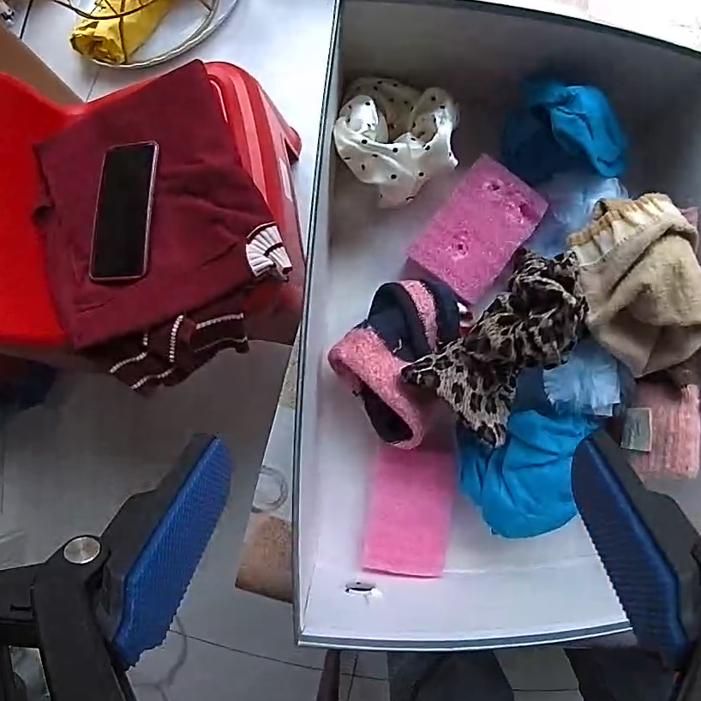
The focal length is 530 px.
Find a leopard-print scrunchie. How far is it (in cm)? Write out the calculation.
Pixel: (507, 336)
Endpoints: (450, 407), (572, 253)
Apparent size = √((572 - 450)² + (407 - 253)²) = 196 px
True size ≈ 8.5 cm
Distance = focal length × true size / apparent size = 530 × 8.5 / 196 = 23.0 cm
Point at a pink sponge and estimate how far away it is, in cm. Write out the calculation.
Pixel: (474, 225)
Endpoints: (439, 280), (517, 177)
Apparent size = √((517 - 439)² + (280 - 177)²) = 129 px
True size ≈ 7.0 cm
Distance = focal length × true size / apparent size = 530 × 7.0 / 129 = 28.8 cm
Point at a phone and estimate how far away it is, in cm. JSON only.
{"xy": [122, 208], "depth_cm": 52.7}
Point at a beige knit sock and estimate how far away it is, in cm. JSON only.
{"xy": [649, 277], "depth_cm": 21.7}
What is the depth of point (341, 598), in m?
0.221
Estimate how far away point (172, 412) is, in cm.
81.0
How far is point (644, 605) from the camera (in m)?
0.071
